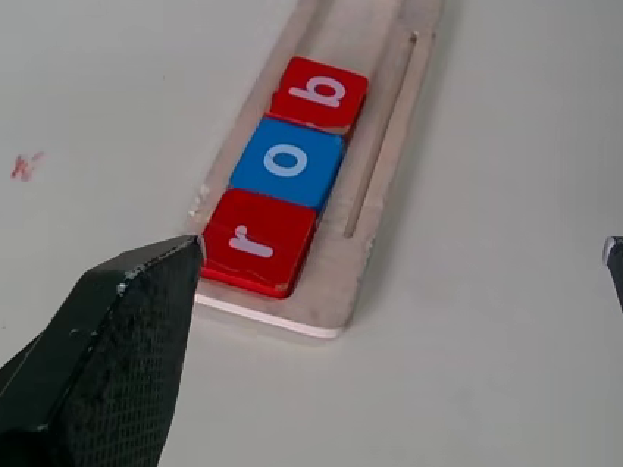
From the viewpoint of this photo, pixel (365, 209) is twenty centimetres away.
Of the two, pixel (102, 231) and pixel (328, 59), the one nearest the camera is pixel (102, 231).
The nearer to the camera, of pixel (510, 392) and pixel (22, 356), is pixel (22, 356).
